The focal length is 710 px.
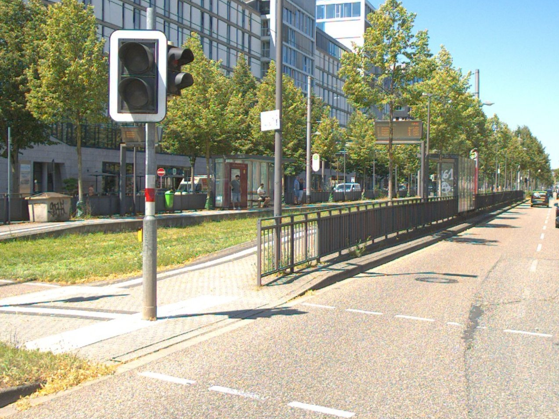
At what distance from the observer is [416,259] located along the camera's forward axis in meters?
16.8

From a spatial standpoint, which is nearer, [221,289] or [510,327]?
[510,327]

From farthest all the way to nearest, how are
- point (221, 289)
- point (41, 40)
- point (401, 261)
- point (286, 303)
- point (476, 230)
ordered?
point (41, 40) → point (476, 230) → point (401, 261) → point (221, 289) → point (286, 303)

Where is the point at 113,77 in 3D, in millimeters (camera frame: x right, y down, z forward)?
(-5971, -4542, 25700)

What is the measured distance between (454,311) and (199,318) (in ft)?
11.5

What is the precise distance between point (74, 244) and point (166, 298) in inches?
410

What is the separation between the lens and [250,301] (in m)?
10.1

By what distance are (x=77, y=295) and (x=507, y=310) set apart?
615 cm

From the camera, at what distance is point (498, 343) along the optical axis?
25.2 feet

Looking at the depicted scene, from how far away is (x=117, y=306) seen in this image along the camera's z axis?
9.53 meters

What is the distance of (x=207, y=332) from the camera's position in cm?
781

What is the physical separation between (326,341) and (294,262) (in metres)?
4.96

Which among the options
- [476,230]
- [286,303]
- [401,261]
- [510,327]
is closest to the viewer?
[510,327]

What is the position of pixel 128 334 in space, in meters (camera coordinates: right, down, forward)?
(-1.58, 1.25, 7.52)

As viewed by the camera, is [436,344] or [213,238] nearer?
[436,344]

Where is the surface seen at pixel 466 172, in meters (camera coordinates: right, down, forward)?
(8.64, -1.62, 32.43)

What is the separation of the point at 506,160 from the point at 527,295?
50190mm

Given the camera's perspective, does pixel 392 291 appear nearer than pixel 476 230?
Yes

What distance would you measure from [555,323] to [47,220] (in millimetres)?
19471

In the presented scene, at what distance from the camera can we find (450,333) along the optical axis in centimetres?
815

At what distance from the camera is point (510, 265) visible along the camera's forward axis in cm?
1599

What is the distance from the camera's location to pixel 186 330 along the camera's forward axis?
7921 millimetres

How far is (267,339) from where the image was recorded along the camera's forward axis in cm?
750
